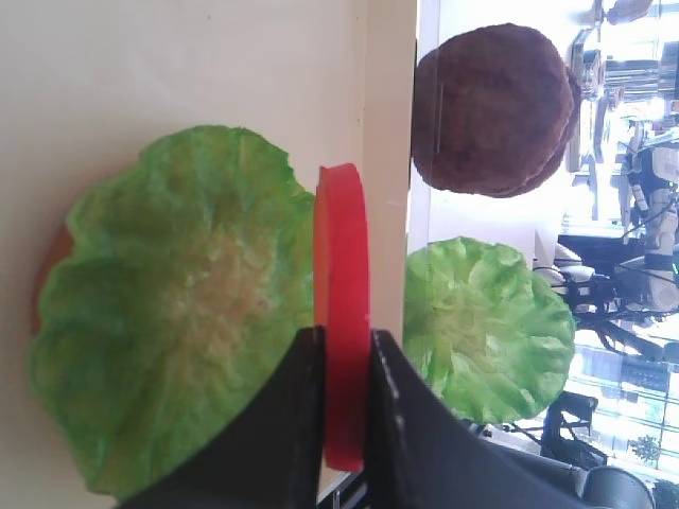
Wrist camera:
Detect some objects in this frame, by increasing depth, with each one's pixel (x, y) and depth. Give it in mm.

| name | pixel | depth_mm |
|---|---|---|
| green lettuce leaf | [186, 281] | 158 |
| brown burger patty | [493, 106] | 272 |
| brown burger patty | [555, 161] | 279 |
| green lettuce leaf | [488, 335] | 318 |

